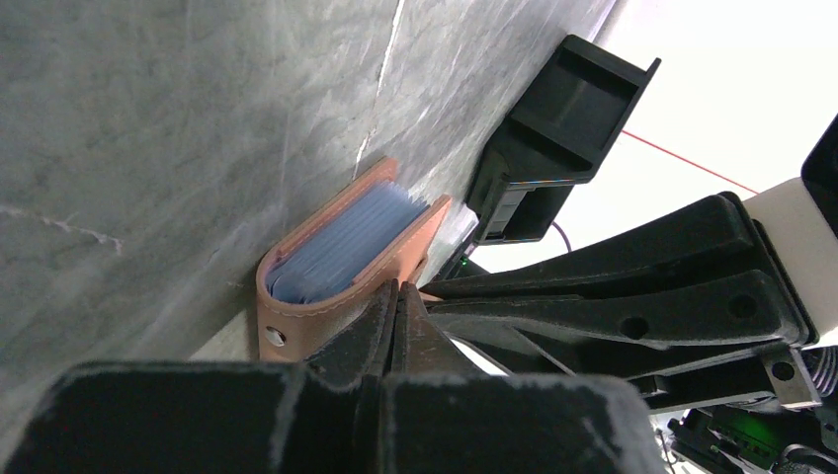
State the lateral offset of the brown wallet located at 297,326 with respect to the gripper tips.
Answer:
Approximately 1.0 in to the left.
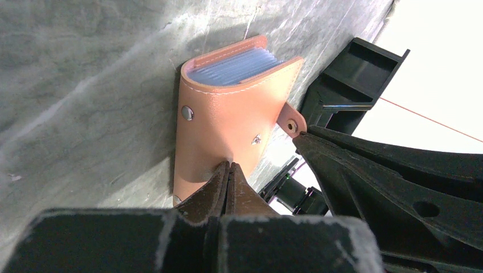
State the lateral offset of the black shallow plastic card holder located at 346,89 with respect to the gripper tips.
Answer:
Approximately 5.4 in to the right.
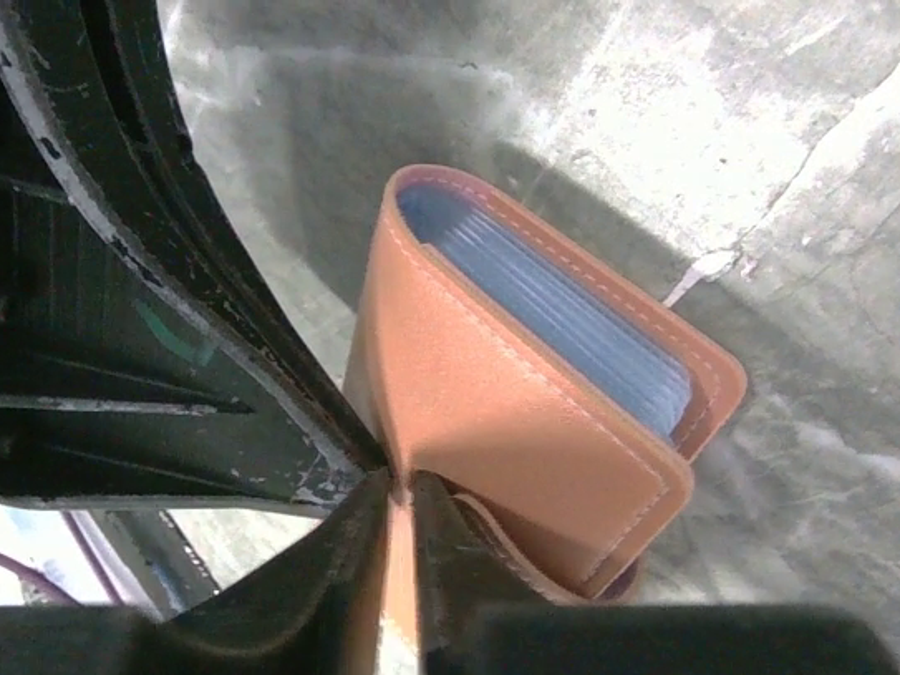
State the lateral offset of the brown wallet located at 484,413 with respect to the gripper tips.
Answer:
Approximately 0.6 in to the right.
